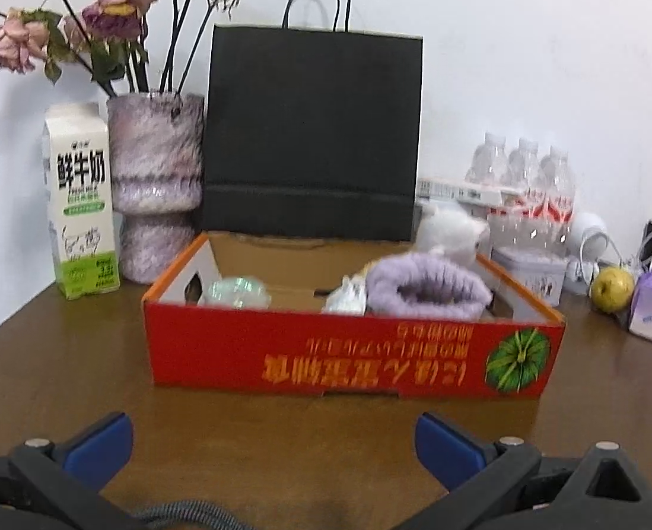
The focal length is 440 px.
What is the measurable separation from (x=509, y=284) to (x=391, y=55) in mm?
296

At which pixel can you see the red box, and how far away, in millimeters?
[352, 351], 314 millimeters

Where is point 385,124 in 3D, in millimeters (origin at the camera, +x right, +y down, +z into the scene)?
(74, -169, 513)

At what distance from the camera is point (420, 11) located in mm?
585

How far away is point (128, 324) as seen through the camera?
0.419 metres

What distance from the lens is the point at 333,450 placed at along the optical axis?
10.59 inches

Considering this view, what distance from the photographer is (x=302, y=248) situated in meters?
0.527

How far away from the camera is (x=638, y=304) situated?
0.495 metres

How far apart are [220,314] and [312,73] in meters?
0.333

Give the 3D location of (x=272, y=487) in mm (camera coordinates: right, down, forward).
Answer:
(-29, 127, 230)

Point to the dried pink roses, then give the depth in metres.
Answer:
(111, 0), 0.351 metres

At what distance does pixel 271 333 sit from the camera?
1.003 feet

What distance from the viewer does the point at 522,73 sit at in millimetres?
625

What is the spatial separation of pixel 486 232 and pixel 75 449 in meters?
0.353

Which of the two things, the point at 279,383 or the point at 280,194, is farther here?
the point at 280,194

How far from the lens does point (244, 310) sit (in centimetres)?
29.9

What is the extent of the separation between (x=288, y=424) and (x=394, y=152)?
1.167 ft

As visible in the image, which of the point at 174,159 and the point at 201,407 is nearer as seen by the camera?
the point at 201,407

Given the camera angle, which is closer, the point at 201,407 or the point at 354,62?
the point at 201,407
